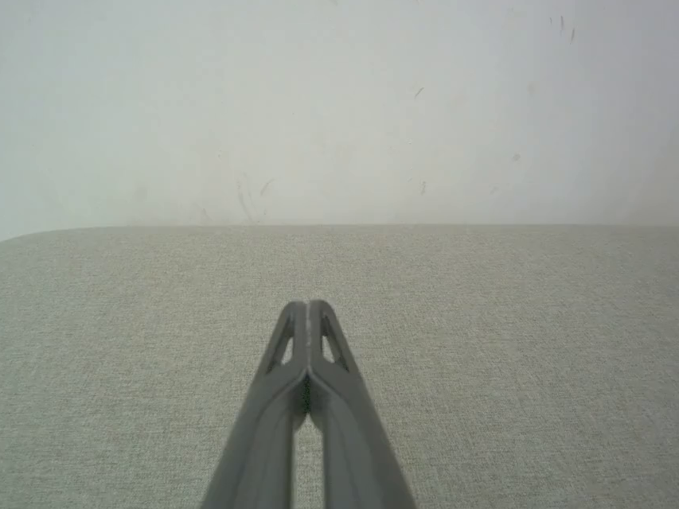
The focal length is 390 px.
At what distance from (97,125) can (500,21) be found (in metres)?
0.52

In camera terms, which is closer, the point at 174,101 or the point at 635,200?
the point at 174,101

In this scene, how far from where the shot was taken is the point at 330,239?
409 mm

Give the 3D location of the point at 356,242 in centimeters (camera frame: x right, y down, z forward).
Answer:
(1.6, -1.1, 40.2)

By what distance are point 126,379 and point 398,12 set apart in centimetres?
46.4

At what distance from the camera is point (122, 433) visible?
206 mm

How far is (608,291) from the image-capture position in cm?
33.3

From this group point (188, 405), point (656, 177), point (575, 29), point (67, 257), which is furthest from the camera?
point (656, 177)

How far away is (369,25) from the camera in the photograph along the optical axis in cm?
45.9

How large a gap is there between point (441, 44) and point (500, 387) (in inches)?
16.14

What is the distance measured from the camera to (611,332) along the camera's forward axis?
0.939 feet

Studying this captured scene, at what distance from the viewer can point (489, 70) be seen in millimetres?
498

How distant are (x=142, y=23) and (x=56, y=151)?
8.47 inches

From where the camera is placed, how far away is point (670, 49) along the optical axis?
1.635 ft

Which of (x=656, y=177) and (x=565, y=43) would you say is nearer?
(x=565, y=43)

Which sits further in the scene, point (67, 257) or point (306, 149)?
point (306, 149)

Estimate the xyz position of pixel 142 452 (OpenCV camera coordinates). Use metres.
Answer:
(-0.103, 0.104, 0.198)

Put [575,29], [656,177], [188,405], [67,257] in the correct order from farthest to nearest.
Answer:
[656,177] → [575,29] → [67,257] → [188,405]

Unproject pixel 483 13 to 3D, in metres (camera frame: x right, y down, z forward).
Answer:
(0.168, -0.282, 0.460)

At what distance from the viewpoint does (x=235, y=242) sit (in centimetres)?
39.9

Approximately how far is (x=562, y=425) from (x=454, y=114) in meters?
0.42

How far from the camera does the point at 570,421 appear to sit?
0.727 feet

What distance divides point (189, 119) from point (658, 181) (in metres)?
0.69
